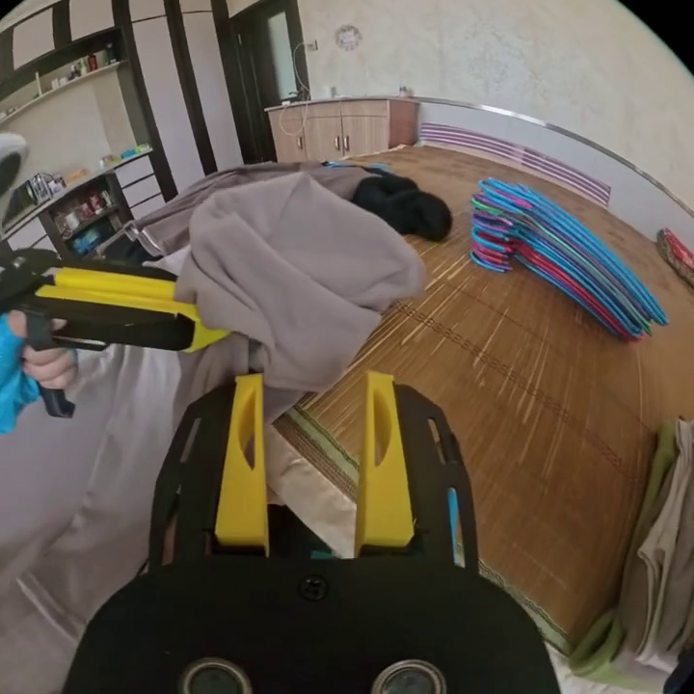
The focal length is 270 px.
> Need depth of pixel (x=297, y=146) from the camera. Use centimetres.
224.7
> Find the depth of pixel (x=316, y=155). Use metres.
2.207
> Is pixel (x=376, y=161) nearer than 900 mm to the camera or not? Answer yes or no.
No.
